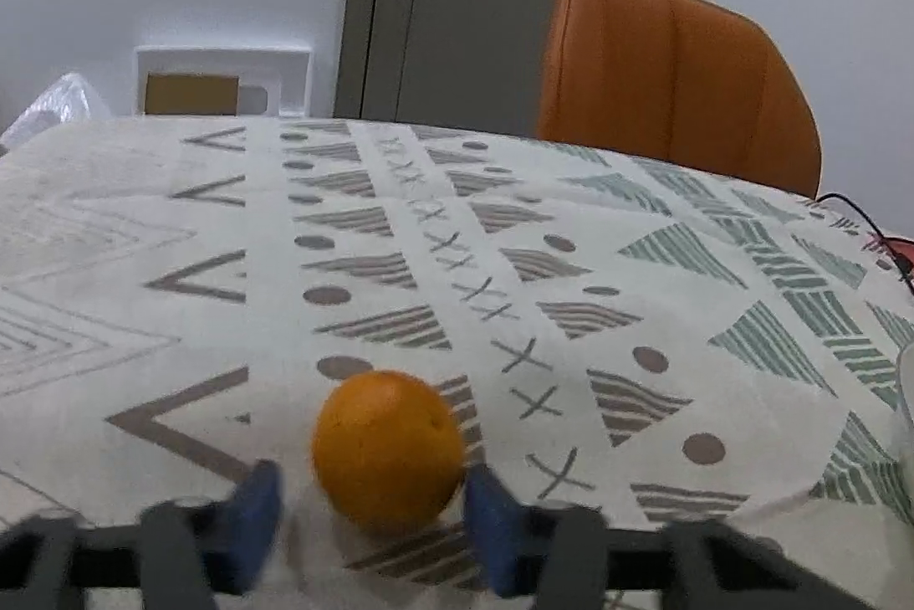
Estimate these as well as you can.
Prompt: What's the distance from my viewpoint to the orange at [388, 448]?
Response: ~5.8 inches

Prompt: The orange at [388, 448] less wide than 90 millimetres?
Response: Yes

